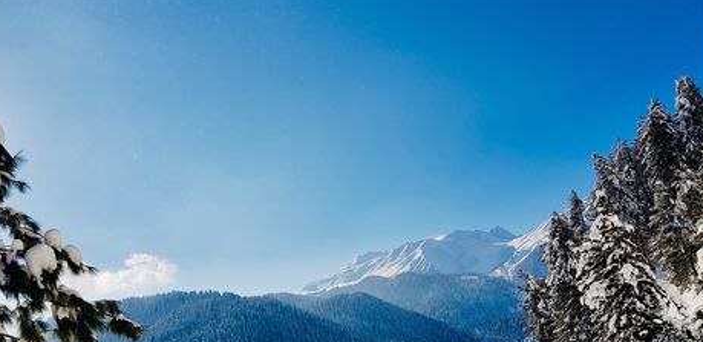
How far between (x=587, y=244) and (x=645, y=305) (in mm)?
3310

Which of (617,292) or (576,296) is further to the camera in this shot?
(576,296)

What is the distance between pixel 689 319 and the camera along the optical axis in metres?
13.2

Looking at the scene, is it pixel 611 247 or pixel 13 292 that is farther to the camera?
pixel 611 247

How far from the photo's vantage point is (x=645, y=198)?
70.2m

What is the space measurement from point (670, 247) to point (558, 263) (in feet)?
51.5

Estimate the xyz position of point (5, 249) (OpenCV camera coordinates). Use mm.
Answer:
(-3064, 697, 5239)

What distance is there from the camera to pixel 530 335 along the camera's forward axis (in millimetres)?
57188

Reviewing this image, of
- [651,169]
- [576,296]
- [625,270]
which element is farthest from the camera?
[651,169]

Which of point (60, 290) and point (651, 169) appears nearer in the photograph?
point (60, 290)

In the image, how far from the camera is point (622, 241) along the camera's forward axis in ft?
79.3

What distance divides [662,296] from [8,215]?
80.5 ft

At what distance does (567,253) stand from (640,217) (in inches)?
1339

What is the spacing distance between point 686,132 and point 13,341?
71.7 meters

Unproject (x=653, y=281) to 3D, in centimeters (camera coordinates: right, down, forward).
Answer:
(1238, 452, 2327)

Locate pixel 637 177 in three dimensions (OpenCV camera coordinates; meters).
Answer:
(36.53, 0.79, 72.82)

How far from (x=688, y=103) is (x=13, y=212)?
73.8 metres

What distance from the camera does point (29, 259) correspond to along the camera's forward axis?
15.8 ft

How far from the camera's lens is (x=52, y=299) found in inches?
216

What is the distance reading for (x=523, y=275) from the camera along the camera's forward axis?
48.4 m

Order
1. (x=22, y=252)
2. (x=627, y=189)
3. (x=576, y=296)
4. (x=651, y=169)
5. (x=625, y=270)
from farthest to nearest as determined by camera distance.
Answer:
(x=627, y=189)
(x=651, y=169)
(x=576, y=296)
(x=625, y=270)
(x=22, y=252)

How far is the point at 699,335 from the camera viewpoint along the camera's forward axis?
45.9ft

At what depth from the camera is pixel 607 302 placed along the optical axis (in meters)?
23.8
